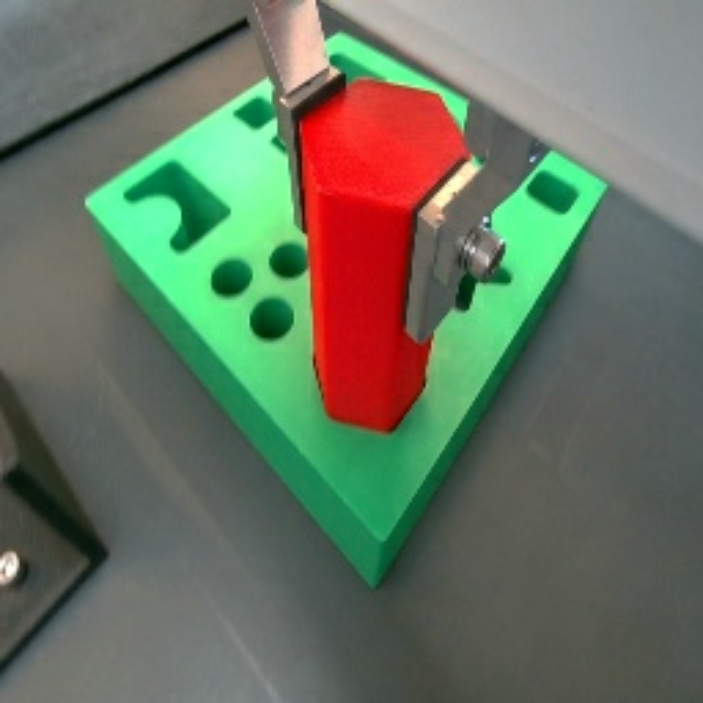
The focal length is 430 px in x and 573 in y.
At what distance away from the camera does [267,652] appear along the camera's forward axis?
190 millimetres

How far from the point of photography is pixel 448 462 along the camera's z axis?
214mm

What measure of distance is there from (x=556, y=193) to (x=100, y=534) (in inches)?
12.32

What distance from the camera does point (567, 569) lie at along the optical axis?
208 mm

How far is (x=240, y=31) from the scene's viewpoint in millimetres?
469

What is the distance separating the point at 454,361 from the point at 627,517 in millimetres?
114

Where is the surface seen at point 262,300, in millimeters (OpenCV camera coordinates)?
(-43, -20, 225)

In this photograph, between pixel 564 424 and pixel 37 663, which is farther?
pixel 564 424

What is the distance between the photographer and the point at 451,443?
0.641 feet

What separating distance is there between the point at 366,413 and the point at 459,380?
0.051m

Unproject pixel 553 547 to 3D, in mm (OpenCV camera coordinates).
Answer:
(105, 74, 213)

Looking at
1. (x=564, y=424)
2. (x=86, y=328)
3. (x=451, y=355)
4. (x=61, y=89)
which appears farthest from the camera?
(x=61, y=89)

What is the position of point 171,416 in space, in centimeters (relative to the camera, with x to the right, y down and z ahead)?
(-9.9, 2.8, 24.5)

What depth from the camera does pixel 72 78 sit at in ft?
1.250

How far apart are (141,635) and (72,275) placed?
0.643ft

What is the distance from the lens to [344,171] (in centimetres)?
12.5

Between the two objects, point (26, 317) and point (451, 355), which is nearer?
point (451, 355)

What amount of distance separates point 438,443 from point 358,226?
0.299ft

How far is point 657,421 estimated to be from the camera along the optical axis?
0.248 metres

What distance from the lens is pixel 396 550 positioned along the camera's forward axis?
0.662 feet

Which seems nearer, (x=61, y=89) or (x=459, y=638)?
(x=459, y=638)

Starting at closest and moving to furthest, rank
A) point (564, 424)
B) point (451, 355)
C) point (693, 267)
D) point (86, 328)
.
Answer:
point (451, 355) → point (564, 424) → point (86, 328) → point (693, 267)

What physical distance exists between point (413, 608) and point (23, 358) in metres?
0.254
